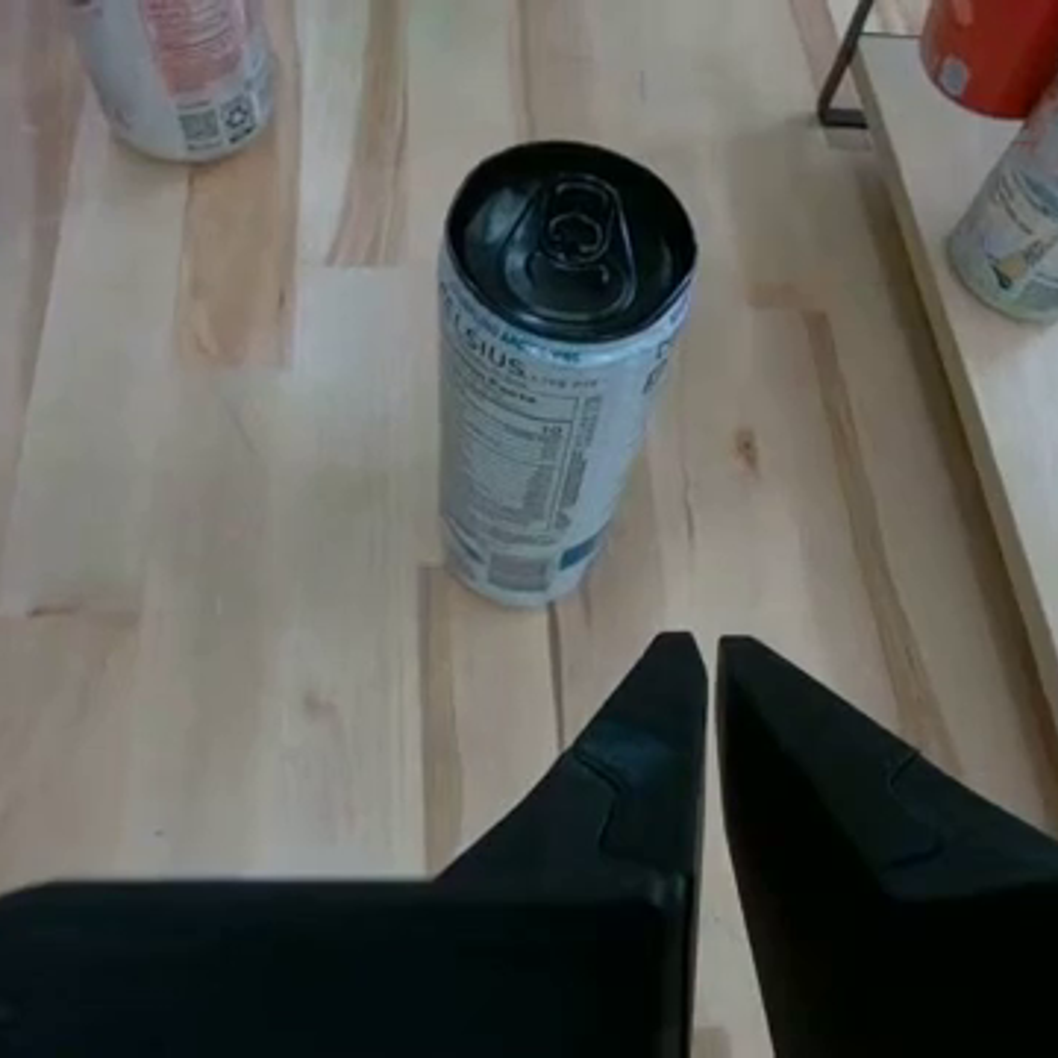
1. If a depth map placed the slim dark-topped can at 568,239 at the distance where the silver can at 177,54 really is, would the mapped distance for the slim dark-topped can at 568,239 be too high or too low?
Too high.
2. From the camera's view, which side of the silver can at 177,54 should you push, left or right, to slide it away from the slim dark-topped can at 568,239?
Right.
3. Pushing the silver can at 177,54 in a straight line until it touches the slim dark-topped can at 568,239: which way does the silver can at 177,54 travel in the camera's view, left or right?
Right.
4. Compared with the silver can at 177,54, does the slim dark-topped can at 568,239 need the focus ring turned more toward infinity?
No.
